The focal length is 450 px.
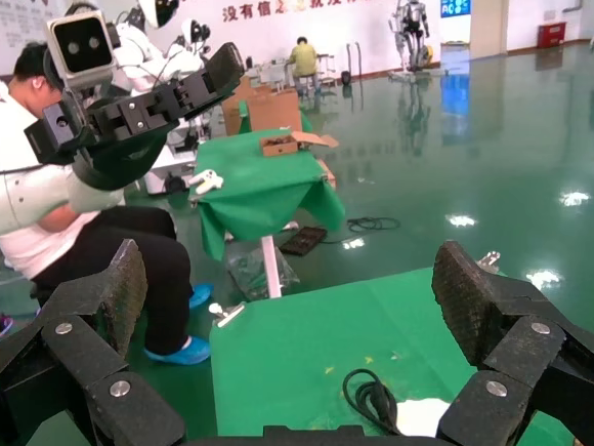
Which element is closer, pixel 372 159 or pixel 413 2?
pixel 372 159

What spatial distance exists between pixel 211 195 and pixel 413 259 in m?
1.12

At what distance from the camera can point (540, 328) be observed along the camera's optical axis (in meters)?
0.10

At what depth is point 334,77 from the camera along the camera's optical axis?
6140 millimetres

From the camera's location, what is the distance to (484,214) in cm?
270.2

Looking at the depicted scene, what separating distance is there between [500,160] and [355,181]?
3.524ft

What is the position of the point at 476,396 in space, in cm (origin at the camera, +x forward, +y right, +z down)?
(8.0, 3.1, 3.0)

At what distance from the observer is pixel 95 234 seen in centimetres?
147.7

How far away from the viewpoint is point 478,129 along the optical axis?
4235 millimetres

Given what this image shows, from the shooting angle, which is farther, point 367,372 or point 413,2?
point 413,2

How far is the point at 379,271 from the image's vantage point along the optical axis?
229.0 centimetres

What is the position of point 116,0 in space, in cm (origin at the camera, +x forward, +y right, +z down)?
(526.2, -221.2, -271.9)

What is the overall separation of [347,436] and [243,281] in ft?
7.78

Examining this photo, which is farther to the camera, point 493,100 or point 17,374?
point 493,100

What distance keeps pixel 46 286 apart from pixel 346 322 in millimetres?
1179

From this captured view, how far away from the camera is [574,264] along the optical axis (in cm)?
214.0

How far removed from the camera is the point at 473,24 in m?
6.07

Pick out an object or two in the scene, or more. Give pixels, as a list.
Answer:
- power cord (374, 394)
